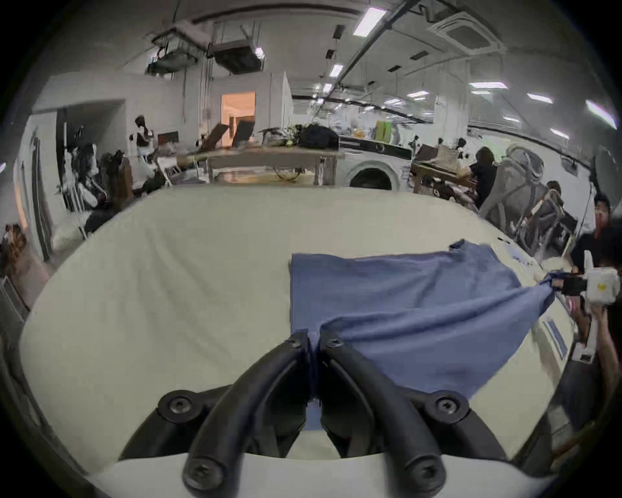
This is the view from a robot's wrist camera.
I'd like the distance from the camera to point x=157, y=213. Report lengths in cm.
49.7 cm
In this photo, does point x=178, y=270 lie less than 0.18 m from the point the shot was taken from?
Nope
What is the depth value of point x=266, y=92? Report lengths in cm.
412.9 cm
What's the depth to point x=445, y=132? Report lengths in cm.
421.3 cm
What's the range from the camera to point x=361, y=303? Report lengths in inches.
10.5 in
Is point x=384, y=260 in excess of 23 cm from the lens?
Yep
